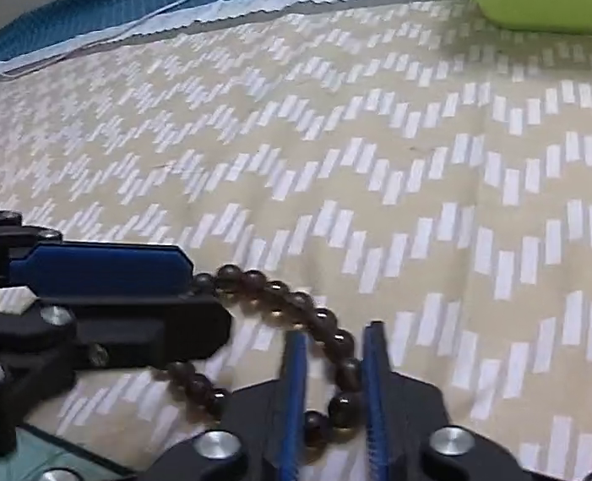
Q1. Which one is more in the foreground, the spot at [69, 59] or the spot at [431, 434]?
A1. The spot at [431, 434]

Q2. Is the spot at [358, 357] nearer the camera than the spot at [266, 47], or is it the reverse?
A2. The spot at [358, 357]

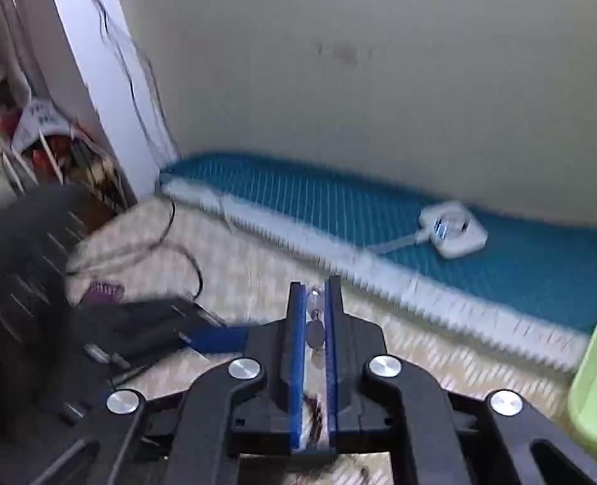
Q3. Which one is more in the foreground, the spot at [240, 154] or the spot at [319, 185]?
A3. The spot at [319, 185]

Q4. Is the spot at [358, 425] nearer the camera than the spot at [383, 254], or is it the reverse?
A4. The spot at [358, 425]

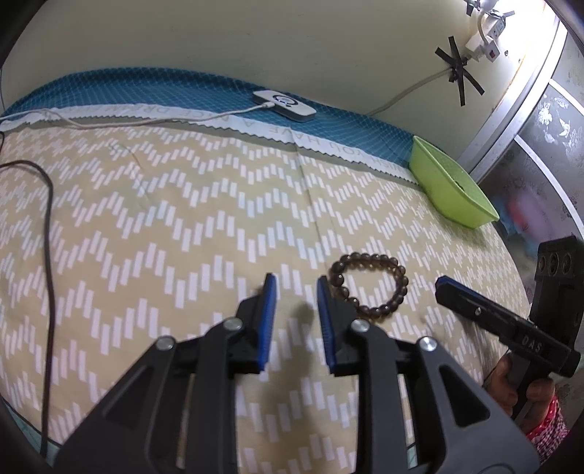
Q5. Which one is more in the foreground, the spot at [203, 278] or the spot at [244, 123]?
A5. The spot at [203, 278]

Q6. Is the spot at [222, 63] nearer the camera than the spot at [196, 195], or is it the reverse?
A6. The spot at [196, 195]

